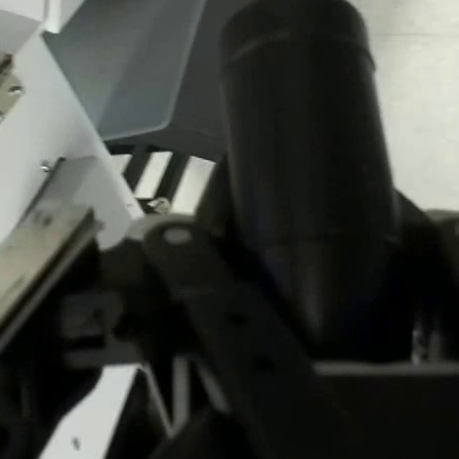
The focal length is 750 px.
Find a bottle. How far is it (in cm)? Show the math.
Pixel: (298, 61)
Endpoints: (230, 191), (390, 163)
Size in pixels = sqrt((390 - 230)**2 + (191 - 163)**2) = 162 px
Actual size ~ 3.0 cm
Distance from the camera = focal length * actual size / size in pixels = 750 * 3.0 / 162 = 13.9 cm
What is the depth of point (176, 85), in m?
0.602
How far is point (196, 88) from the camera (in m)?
1.168
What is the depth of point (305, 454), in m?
0.072
